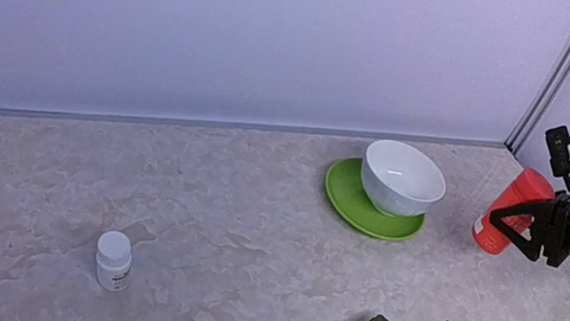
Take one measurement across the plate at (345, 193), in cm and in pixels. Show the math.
Physical size: about 14.1 cm
Opposite edges: (329, 169), (407, 238)
Apparent size = sqrt((407 - 329)^2 + (238 - 169)^2) = 104 px
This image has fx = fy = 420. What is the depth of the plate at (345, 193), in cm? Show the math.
Depth = focal length * physical size / apparent size = 420 * 14.1 / 104 = 56.9 cm
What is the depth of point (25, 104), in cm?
55.1
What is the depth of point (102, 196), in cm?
45.4
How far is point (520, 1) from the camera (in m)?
0.613
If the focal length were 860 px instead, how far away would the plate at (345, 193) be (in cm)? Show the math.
Depth = focal length * physical size / apparent size = 860 * 14.1 / 104 = 116.6 cm
